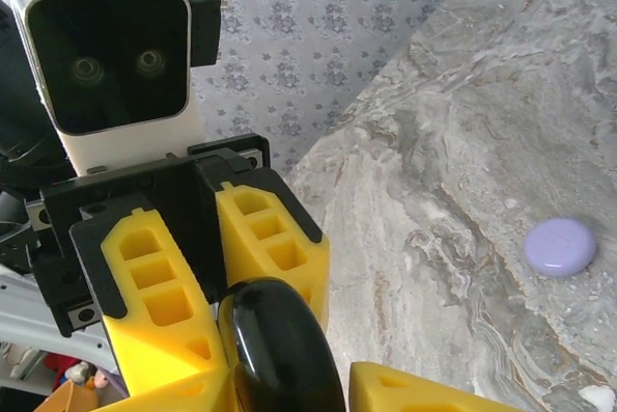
Query: how far are the fingertips from the case? Give it in centimetres.
Result: ~1.4 cm
Query: How far in the gripper's pointing direction does the lilac round disc lie beyond the fingertips? Give it in centimetres.
Result: ~21.1 cm
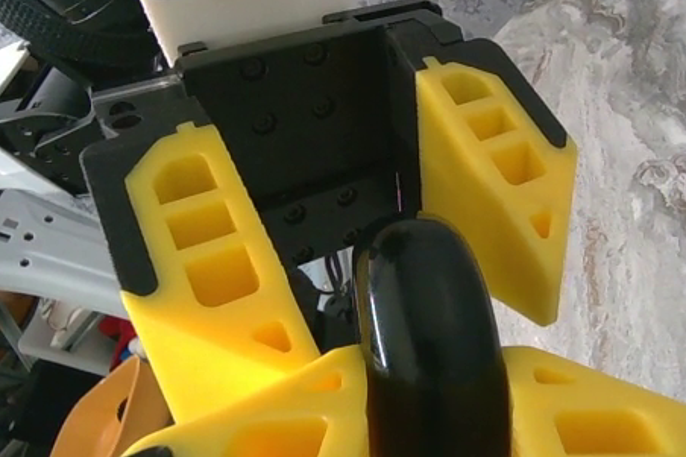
Query: how far are the fingertips from the black glossy case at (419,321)? Give it in centimetres.
Result: ~1.8 cm
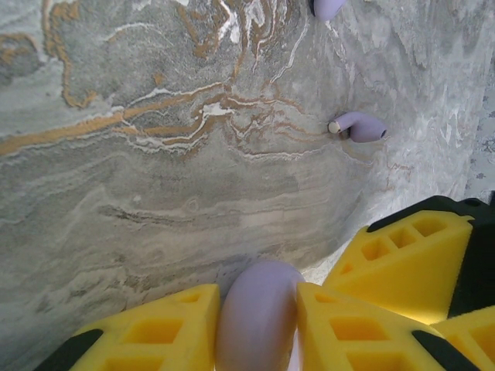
Query: how far are the fingertips from the lilac earbud at (360,127)? Give it in centimetres.
Result: ~9.3 cm
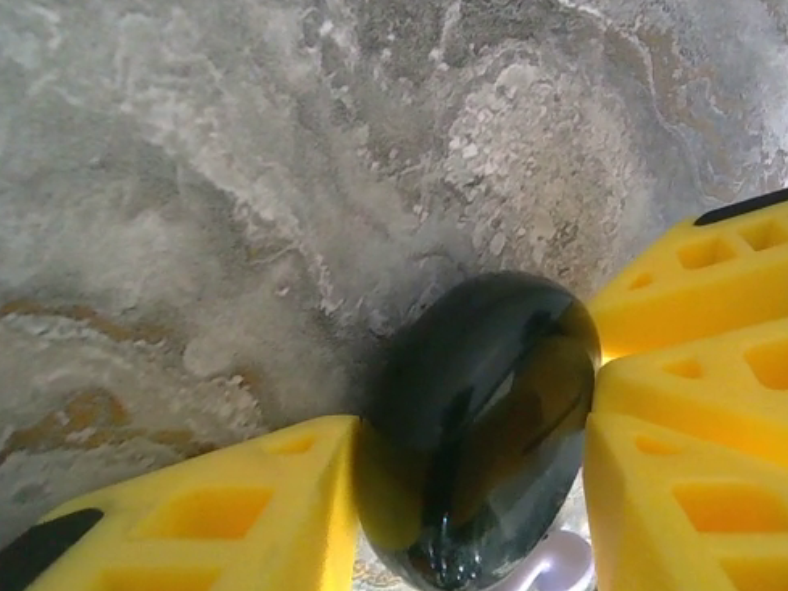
Query: how far are the fingertips from the charging case at (481,427)? Give it in centimetres.
Result: ~1.1 cm
